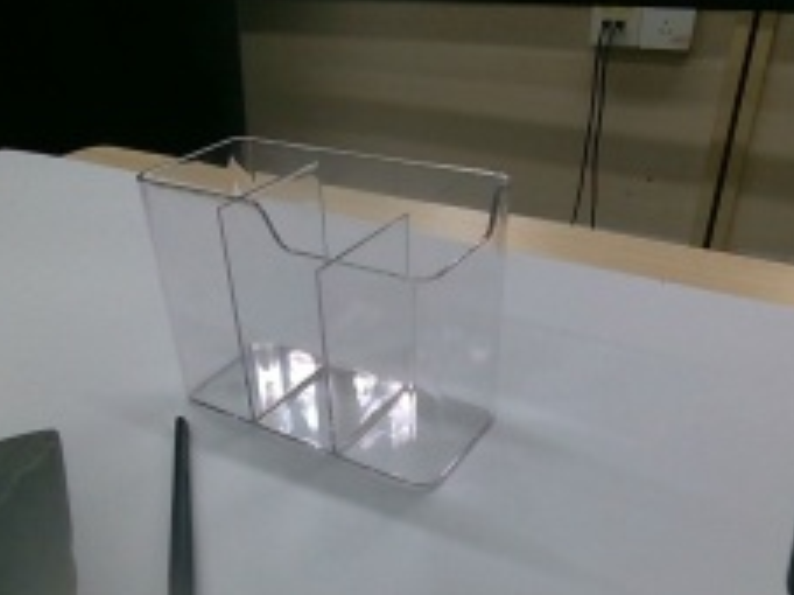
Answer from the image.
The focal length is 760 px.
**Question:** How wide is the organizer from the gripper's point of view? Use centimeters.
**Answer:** 13.3 centimeters.

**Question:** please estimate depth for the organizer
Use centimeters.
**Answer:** 24.7 centimeters.

